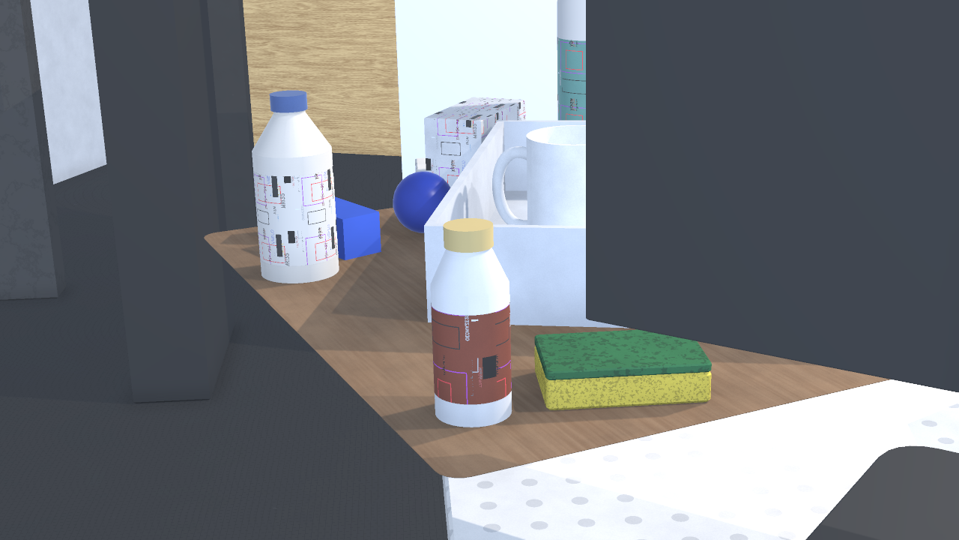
Find the distance between the bottle at (294, 195) and the camera. Answer in mm.
1061
Out of the ball at (418, 199) and the sponge at (619, 370), which is closer in?
sponge
Depth-wise, the spot at pixel (897, 277) or the spot at pixel (152, 460): which comes first?
spot at pixel (897, 277)
What distance is the spot at pixel (295, 96) from the camera at in mm?
1057
I wonder if the spot at pixel (458, 106) is further away from the camera than the spot at pixel (809, 253). Yes or no?
Yes.
What is the depth value of the spot at pixel (939, 4) in mm?
588
